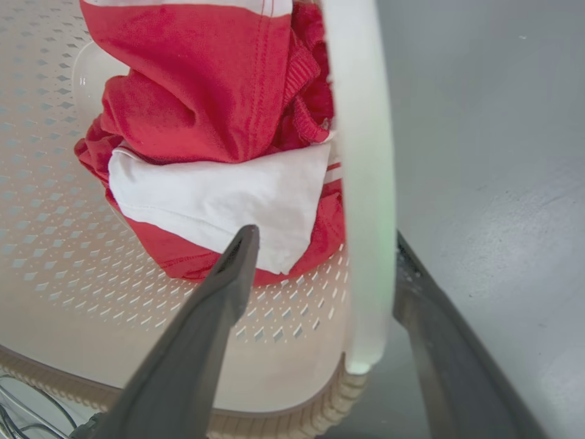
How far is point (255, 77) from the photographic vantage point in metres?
0.200

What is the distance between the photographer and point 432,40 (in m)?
0.205

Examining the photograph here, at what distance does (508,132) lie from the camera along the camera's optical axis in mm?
211

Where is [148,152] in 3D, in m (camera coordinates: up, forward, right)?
(0.046, 0.211, -0.098)

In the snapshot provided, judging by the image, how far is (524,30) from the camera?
186mm

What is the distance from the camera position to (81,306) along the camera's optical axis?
23.5 centimetres

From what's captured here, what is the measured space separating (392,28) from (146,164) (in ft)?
0.659

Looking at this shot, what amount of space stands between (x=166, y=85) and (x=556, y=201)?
0.972 feet

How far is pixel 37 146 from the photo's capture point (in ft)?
0.877

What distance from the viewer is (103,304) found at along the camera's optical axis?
0.236 metres

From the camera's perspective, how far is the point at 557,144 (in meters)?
0.203

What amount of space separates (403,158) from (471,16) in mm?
106

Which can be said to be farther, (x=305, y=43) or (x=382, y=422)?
(x=382, y=422)

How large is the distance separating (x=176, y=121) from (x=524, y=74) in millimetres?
242

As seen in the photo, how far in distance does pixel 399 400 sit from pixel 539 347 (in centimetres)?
14.1

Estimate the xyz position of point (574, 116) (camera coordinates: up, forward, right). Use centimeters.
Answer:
(7.3, 19.4, 20.0)

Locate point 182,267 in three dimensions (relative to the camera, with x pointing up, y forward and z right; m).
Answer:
(-0.038, 0.245, -0.088)

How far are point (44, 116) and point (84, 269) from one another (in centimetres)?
14.0

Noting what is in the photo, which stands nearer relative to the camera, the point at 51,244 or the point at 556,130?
the point at 556,130

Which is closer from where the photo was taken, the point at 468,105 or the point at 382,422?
the point at 468,105

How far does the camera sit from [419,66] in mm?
214
